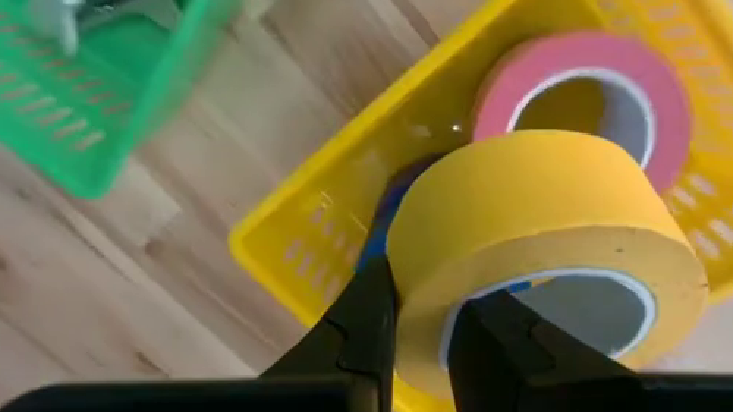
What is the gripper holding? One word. Tape
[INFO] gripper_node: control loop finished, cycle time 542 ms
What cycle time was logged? 542 ms
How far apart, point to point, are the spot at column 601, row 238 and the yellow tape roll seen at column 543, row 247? 0.010 m
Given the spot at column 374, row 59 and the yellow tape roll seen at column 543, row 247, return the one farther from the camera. The spot at column 374, row 59
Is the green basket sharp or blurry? Somewhat blurry
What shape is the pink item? It is ring-shaped, with a round hole in the middle.
